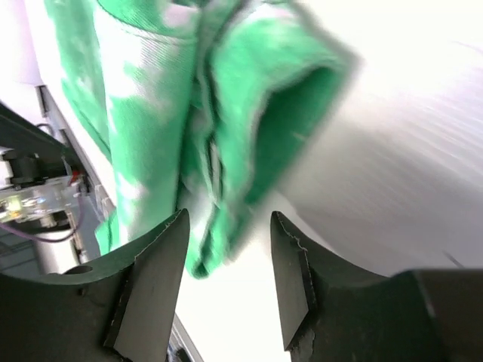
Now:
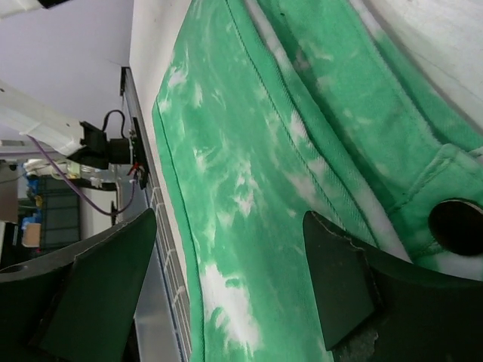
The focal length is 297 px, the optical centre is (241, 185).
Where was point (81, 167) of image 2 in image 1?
[21, 202]
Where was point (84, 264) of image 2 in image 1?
on the gripper
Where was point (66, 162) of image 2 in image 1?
[3, 202]
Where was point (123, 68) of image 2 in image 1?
[39, 87]
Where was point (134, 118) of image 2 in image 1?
[62, 130]
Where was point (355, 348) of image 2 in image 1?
on the gripper
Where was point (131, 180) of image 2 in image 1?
[76, 194]
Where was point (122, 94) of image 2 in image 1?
[47, 115]
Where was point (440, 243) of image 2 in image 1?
moved
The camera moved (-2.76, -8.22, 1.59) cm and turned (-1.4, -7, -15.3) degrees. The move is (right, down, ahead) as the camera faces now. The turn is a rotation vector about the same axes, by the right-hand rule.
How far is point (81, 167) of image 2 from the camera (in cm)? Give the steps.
In image 1: (21, 202)
Lens distortion: small
Corrected for the turn = (21, 202) rotated by (1.4, 7, 15.3) degrees = (76, 144)
Parallax in y = 144 - 167 = -23 px
Pixels from centre = 144 - 185 = -41 px
Depth = (focal length · move down - pixels from centre · move ahead) / parallax = (297 · (-8.22) - (-41) · 1.59) / (-23) = (-2441.34 - (-65.19)) / (-23) = -2376.15 / (-23) = 103.3 cm
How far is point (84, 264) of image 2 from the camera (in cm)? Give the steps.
In image 1: it moves with the camera, so can't triangulate
Depth ≈ 8.2 cm
